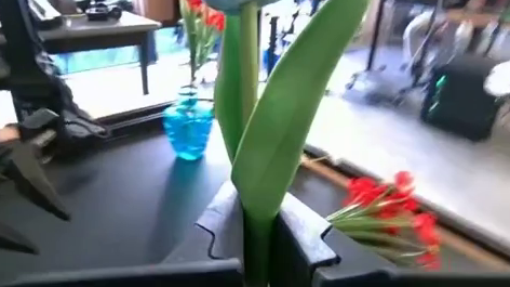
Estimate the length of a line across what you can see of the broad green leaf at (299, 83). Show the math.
True size ≈ 1.3 cm
Endpoints: (274, 72), (323, 94)
Size in the image = sqrt((323 - 274)^2 + (94 - 72)^2) = 54 px
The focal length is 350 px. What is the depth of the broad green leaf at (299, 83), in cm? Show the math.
Depth = focal length * true size / size in the image = 350 * 1.3 / 54 = 8.4 cm
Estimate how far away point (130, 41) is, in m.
1.101
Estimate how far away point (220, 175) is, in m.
0.613
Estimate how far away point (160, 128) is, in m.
0.773
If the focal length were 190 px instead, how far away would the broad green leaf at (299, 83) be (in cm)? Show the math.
Depth = focal length * true size / size in the image = 190 * 1.3 / 54 = 4.6 cm
